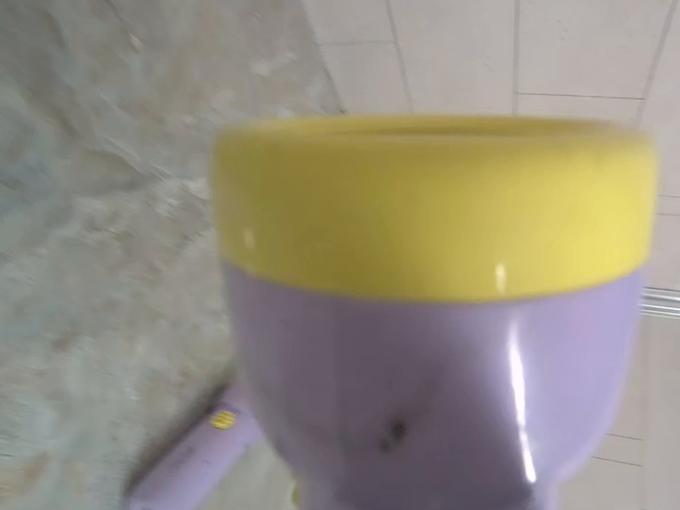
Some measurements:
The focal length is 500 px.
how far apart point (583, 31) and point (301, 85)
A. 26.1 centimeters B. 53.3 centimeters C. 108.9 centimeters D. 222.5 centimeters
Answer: A
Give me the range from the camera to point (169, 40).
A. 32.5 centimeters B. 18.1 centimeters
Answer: A
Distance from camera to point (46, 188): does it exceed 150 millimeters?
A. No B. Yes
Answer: B
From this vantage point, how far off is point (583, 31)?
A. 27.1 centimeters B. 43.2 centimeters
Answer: B
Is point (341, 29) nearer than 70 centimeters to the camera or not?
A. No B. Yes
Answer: B
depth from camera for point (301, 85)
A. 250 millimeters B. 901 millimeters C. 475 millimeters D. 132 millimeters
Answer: C
